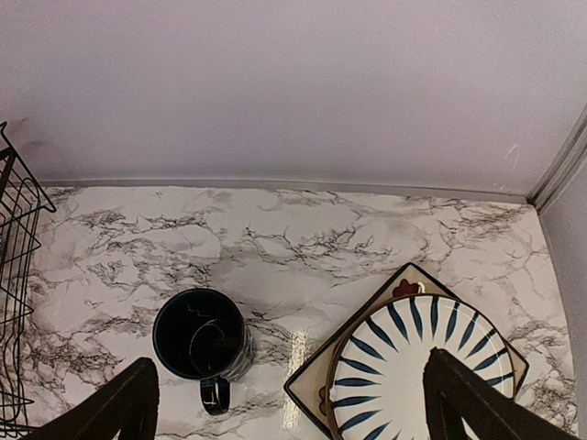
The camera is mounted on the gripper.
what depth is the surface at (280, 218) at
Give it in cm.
Approximately 43.9 centimeters.

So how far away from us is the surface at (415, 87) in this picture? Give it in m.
Approximately 0.331 meters.

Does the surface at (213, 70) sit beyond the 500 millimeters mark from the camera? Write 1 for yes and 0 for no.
0

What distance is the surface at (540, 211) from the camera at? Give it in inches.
Approximately 16.7 inches.

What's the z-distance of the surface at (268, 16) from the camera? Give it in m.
Approximately 0.282 meters.

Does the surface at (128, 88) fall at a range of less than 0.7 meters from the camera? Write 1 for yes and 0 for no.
1

